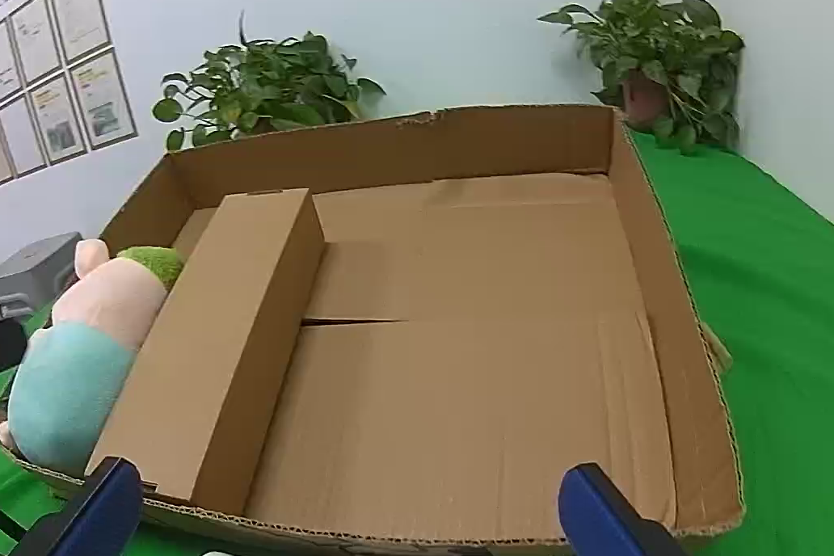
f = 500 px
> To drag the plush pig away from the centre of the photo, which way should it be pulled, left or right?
Left.
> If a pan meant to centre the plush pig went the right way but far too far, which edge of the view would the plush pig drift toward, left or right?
Right.
